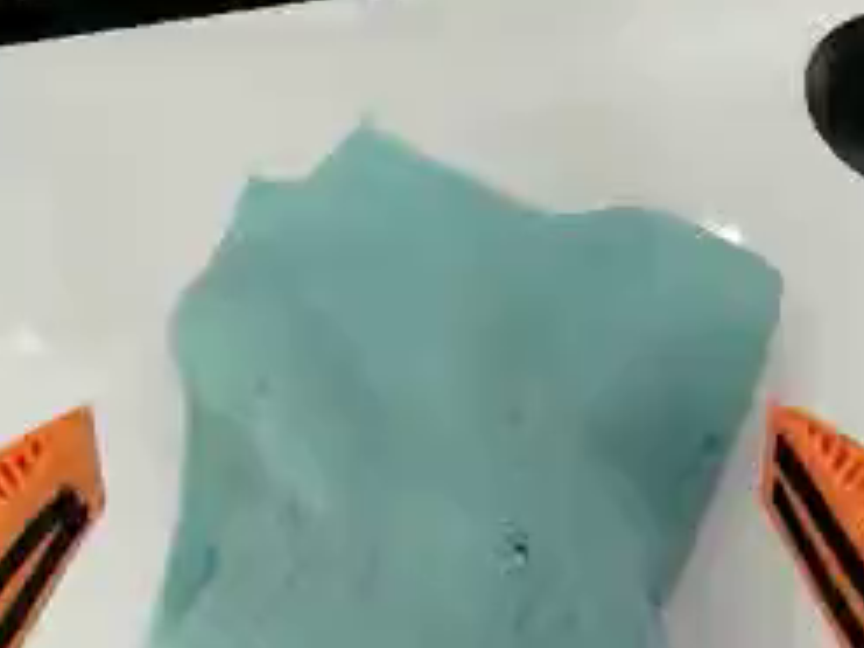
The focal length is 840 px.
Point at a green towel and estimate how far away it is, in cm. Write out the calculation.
Location: (470, 401)
Endpoints: (183, 503), (659, 602)
Size in pixels = √((659 - 183)² + (602 - 503)²) = 486 px
Real size ≈ 15.3 cm
Depth = focal length × real size / size in pixels = 840 × 15.3 / 486 = 26.4 cm
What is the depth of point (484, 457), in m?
0.254
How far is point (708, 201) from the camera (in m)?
0.334
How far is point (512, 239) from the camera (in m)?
0.312
